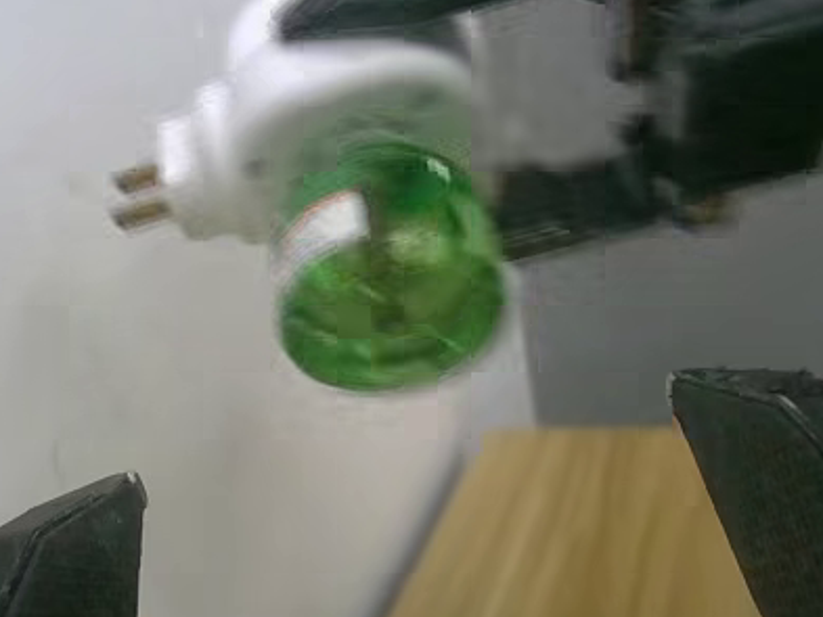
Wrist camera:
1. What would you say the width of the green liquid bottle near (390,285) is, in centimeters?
Maybe 4.1 cm.
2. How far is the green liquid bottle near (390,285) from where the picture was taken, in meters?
Estimated at 0.153 m.
